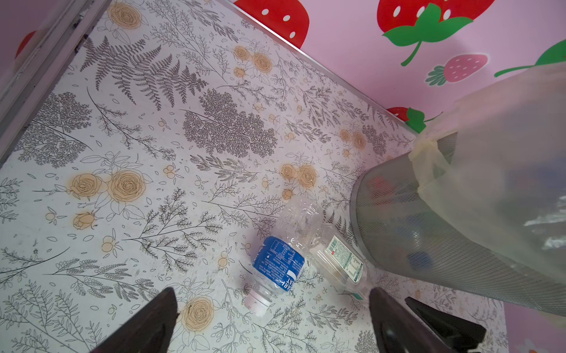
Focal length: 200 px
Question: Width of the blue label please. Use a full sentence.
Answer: Edge to edge, the blue label spans 6.0 centimeters.

